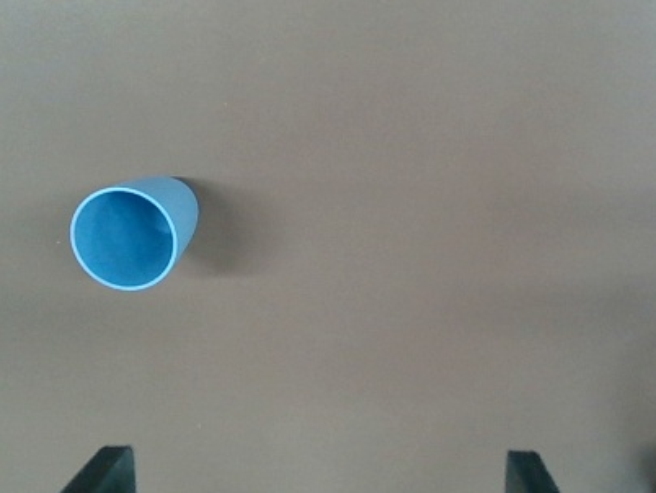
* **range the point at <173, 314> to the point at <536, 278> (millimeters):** 336
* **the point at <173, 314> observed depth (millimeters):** 601
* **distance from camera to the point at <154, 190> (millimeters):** 490
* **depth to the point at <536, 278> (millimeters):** 563
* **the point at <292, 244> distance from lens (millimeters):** 571
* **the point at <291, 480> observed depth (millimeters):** 646
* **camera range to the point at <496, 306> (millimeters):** 573
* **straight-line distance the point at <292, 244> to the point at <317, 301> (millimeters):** 59
